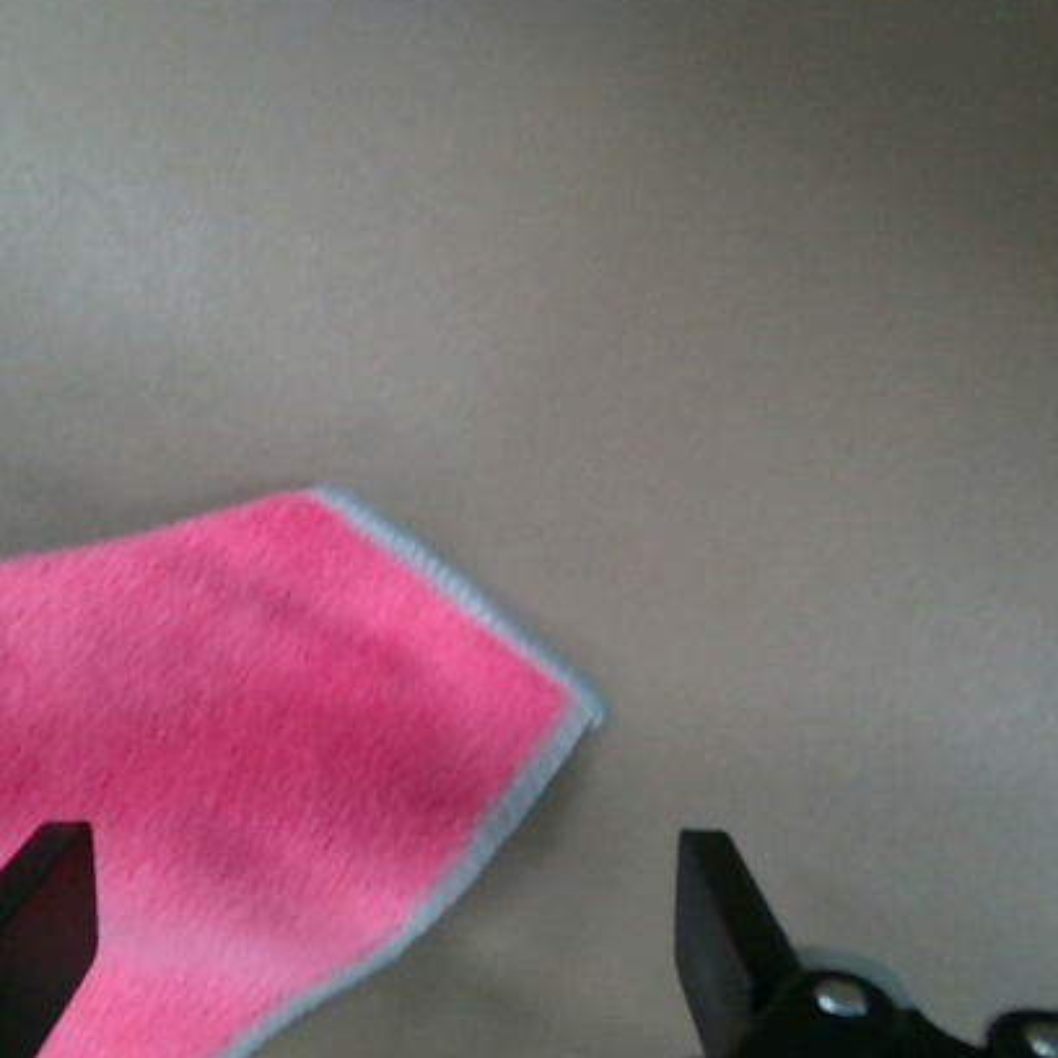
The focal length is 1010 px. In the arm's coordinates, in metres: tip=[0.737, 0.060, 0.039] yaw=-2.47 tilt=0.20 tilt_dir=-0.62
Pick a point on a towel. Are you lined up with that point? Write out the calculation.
Towel: at (296, 727)
Going straight down, the gripper lands at: (415, 802)
Error right in the picture: about -0.023 m
Error up in the picture: about 0.014 m
Picture right, in the arm's axes = (cos(yaw), sin(yaw)) = (cos(-2.47), sin(-2.47)) = (-0.783, -0.622)
Picture up, in the arm's axes = (-sin(yaw), cos(yaw)) = (0.622, -0.783)
Move = error right * picture right + error up * picture up = -0.023 * (-0.783, -0.622) + 0.014 * (0.622, -0.783) = (0.027, 0.003) m
Target = tip + move = (0.737, 0.060) + (0.027, 0.003) = (0.764, 0.063) m
Distance to move = sqrt(0.027^2 + 0.003^2) = 0.027 m
Lined up (within 0.02 m)? 0.027 >= 0.02, so no
